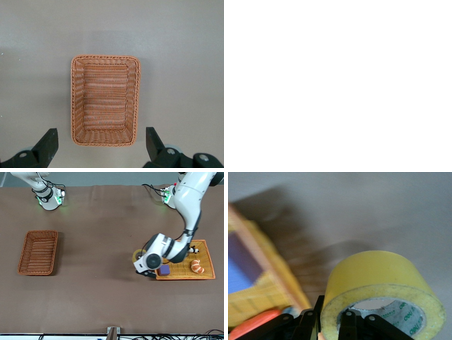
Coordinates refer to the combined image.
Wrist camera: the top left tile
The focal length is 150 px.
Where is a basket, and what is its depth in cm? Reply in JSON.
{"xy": [105, 100], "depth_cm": 59.5}
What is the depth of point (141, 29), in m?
0.562
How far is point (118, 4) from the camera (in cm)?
55.0
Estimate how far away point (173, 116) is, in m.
0.606
